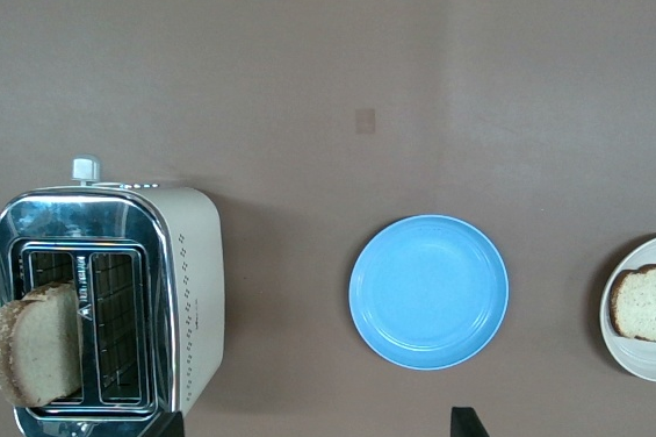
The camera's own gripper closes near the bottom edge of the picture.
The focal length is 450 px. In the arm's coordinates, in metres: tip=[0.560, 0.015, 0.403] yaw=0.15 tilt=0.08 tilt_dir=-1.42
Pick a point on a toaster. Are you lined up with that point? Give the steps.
Toaster: at (138, 246)
Going straight down, the gripper lands at: (341, 243)
Gap right in the image ≈ -0.170 m
Gap up in the image ≈ 0.030 m
Image right, in the arm's axes = (cos(yaw), sin(yaw)) = (cos(0.15), sin(0.15)) = (0.989, 0.149)
Image up, in the arm's axes = (-sin(yaw), cos(yaw)) = (-0.149, 0.989)
Move = gap right × image right + gap up × image up = -0.170 × (0.989, 0.149) + 0.030 × (-0.149, 0.989) = (-0.173, 0.004) m
Goal = tip + move = (0.560, 0.015) + (-0.173, 0.004) = (0.387, 0.019) m
Distance to move = √((-0.173)² + 0.004²) = 0.173 m
Lined up (within 0.02 m)? 0.173 ≥ 0.02, so no
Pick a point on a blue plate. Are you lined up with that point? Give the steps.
Blue plate: at (430, 279)
Going straight down, the gripper lands at: (341, 243)
Gap right in the image ≈ 0.111 m
Gap up in the image ≈ -0.046 m
Image right, in the arm's axes = (cos(yaw), sin(yaw)) = (cos(0.15), sin(0.15)) = (0.989, 0.149)
Image up, in the arm's axes = (-sin(yaw), cos(yaw)) = (-0.149, 0.989)
Move = gap right × image right + gap up × image up = 0.111 × (0.989, 0.149) + (-0.046) × (-0.149, 0.989) = (0.117, -0.029) m
Goal = tip + move = (0.560, 0.015) + (0.117, -0.029) = (0.677, -0.014) m
Distance to move = √(0.117² + (-0.029)²) = 0.121 m
Lined up (within 0.02 m)? 0.121 ≥ 0.02, so no
